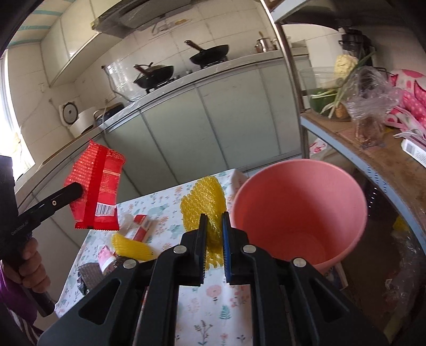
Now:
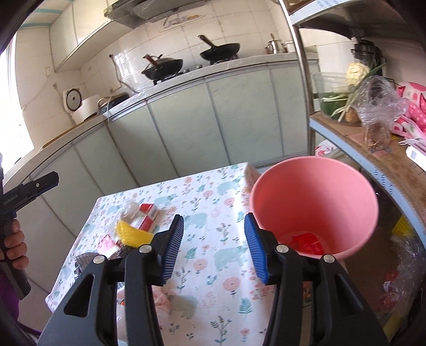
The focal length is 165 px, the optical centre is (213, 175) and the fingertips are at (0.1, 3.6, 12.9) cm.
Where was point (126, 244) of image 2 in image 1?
[121, 254]
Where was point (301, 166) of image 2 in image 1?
[287, 170]
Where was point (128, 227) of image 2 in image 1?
[122, 239]
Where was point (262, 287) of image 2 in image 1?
[241, 294]
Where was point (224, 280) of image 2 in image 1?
[207, 287]
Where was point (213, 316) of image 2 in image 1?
[197, 320]
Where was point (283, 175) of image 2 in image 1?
[268, 181]
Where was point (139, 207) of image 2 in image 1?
[134, 218]
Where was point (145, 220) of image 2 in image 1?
[139, 231]
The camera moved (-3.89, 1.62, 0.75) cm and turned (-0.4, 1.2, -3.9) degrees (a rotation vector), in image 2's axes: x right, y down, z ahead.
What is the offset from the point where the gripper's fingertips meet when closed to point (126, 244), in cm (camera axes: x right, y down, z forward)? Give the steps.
Same point in image 1: (121, 254)
Lens distortion: too large to triangulate
Depth by eye ≈ 21.9 cm
Right of the camera ≈ -13.8 cm
Down from the camera ≈ 10.9 cm
Offset = (right, down, depth) - fingertips = (-13.8, 10.9, 21.9) - (0.1, 3.6, 12.9) = (-13.9, 7.3, 9.0) cm
If I closed now, would that point be between the fingertips? no
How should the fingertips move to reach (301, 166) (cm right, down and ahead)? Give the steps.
Same point in image 1: (287, 170)
Lens distortion: too large to triangulate
Depth by eye ≈ 30.4 cm
Right of the camera ≈ 18.2 cm
Down from the camera ≈ -2.0 cm
Offset = (right, down, depth) - fingertips = (18.2, -2.0, 30.4) - (0.1, 3.6, 12.9) = (18.1, -5.6, 17.5) cm
If I closed now, would that point be between the fingertips? no
